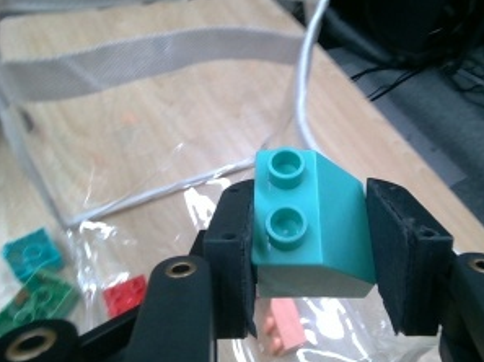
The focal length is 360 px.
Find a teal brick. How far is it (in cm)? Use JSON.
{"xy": [310, 232], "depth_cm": 8.4}
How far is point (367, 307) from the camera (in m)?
0.321
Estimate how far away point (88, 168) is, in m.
0.344
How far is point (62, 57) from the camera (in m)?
0.177
